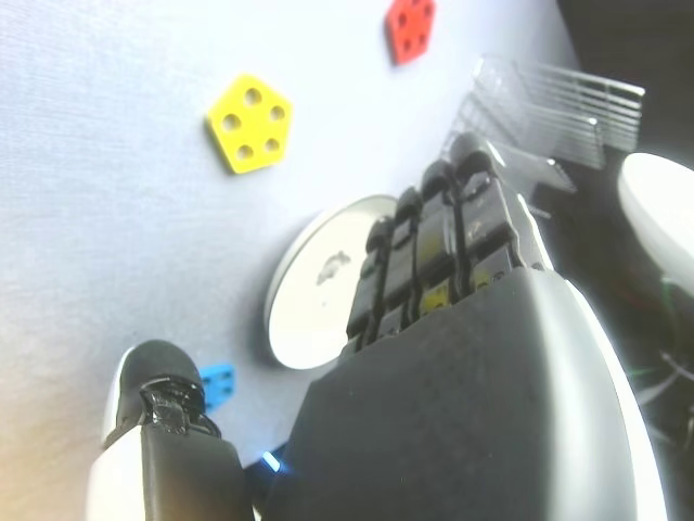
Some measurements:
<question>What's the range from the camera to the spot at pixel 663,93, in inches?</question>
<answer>22.3 inches</answer>
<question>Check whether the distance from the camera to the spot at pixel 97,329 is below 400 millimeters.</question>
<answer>yes</answer>
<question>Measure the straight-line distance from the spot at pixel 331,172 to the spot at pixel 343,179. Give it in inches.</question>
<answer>0.7 inches</answer>
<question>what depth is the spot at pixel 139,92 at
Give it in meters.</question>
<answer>0.182 meters</answer>
